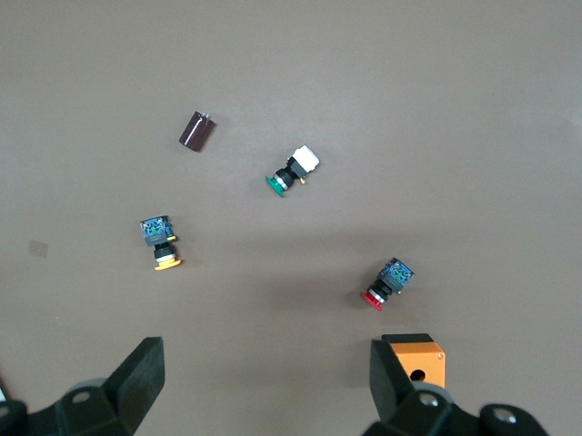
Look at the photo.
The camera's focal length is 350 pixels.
Between point x=333, y=44 and point x=445, y=404, the one lying at greater depth is point x=333, y=44.
Point x=406, y=175 is at a depth of 0.527 m.
Point x=491, y=310 appears at a camera distance of 0.550 m.
The distance of point x=445, y=404 from point x=39, y=55 is about 0.663 m.
The distance from the camera to point x=285, y=176 comes out to 0.505 m.
